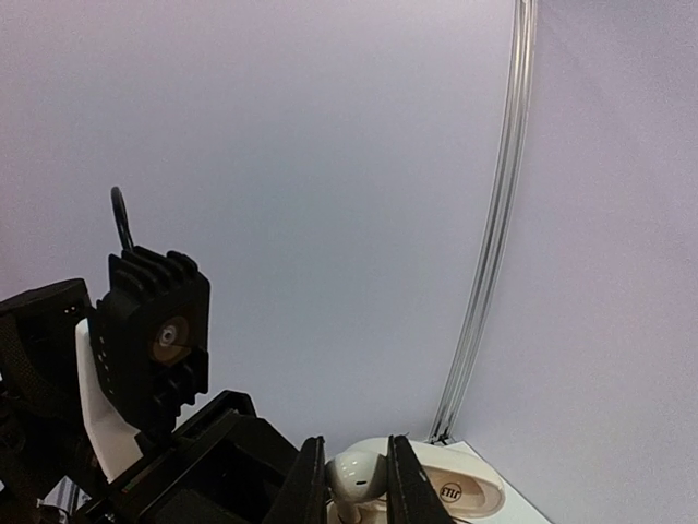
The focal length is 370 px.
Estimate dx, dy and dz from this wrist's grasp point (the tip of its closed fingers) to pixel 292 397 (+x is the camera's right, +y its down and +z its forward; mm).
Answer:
(-97, 174, 490)

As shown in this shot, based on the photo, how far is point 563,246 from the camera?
21.19 inches

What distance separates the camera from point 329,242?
1.780ft

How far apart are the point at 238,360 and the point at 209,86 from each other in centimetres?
38.7

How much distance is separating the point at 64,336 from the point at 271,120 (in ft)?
1.285

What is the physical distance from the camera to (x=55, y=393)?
131 millimetres

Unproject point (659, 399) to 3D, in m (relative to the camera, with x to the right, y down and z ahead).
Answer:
(0.421, 0.188, 0.360)

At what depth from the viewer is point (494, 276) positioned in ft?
2.203

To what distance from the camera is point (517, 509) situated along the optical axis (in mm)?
508

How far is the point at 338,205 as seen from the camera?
53.4 centimetres

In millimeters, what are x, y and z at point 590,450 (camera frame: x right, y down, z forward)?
(375, 296, 445)

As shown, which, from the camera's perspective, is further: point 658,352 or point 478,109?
point 478,109

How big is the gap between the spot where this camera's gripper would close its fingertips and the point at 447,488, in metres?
0.036

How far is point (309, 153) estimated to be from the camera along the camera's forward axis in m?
0.496

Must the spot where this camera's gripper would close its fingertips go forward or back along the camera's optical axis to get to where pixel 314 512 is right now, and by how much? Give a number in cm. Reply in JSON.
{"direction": "back", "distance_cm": 2.5}

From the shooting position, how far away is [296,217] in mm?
512

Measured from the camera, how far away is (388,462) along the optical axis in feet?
0.284

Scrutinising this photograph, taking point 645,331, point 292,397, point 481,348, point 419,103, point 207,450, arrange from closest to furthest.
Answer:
point 207,450
point 645,331
point 419,103
point 292,397
point 481,348

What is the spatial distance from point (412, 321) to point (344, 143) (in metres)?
0.328

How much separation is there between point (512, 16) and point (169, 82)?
24.86 inches

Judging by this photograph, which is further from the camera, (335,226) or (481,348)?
(481,348)

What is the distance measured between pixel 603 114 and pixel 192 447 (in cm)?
64.2

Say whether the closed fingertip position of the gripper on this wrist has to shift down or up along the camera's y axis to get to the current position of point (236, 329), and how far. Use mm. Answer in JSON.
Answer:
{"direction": "down", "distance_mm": 46}

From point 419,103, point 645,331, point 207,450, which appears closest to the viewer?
point 207,450

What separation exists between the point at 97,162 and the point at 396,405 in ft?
2.136

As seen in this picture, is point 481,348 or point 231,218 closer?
point 231,218

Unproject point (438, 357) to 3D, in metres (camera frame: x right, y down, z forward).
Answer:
(0.174, 0.190, 0.703)
